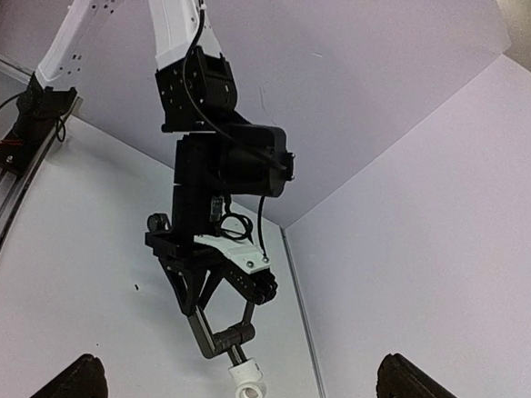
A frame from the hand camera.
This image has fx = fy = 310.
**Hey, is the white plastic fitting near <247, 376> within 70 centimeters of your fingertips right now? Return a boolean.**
true

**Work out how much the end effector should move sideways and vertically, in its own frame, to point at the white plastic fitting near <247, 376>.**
left 0.4 centimeters, down 23.8 centimeters

